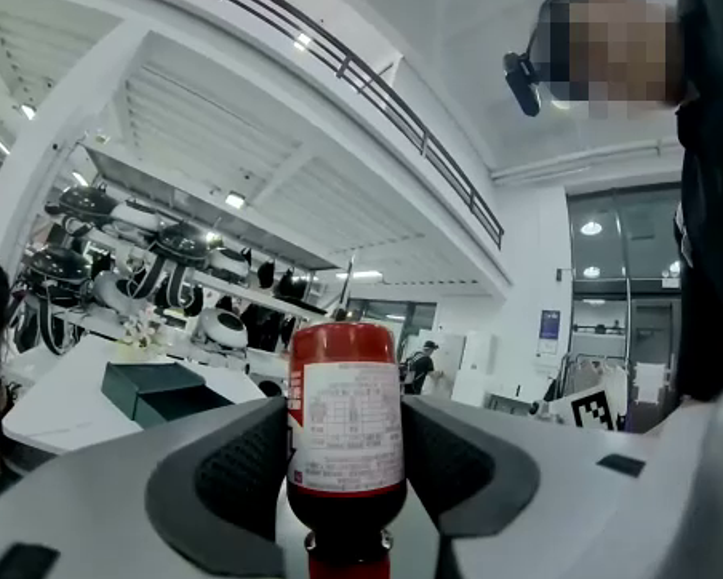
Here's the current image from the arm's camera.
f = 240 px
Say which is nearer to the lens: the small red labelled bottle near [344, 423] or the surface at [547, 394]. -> the small red labelled bottle near [344, 423]
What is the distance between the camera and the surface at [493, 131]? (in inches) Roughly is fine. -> 142 inches
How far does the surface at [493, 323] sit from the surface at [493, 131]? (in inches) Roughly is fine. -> 134 inches
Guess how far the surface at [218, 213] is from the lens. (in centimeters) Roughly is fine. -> 134 centimeters
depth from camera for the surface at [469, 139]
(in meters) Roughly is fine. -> 3.71 meters
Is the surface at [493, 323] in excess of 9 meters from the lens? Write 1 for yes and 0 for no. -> 0
